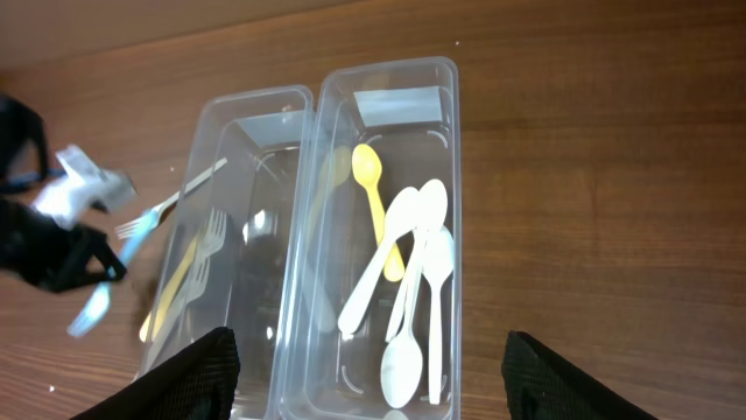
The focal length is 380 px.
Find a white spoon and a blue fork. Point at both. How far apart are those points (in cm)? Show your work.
White spoon: at (402, 215), depth ~ 38.3 cm
Blue fork: at (94, 310), depth ~ 42.2 cm
Gap across the image ~ 35.9 cm
Depth gap = 42.2 - 38.3 = 3.9 cm
Total distance = sqrt(gap across the image**2 + depth gap**2) = sqrt(35.9**2 + 3.9**2) = 36.1 cm
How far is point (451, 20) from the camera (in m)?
0.488
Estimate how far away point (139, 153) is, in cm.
55.6
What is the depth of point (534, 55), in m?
0.436
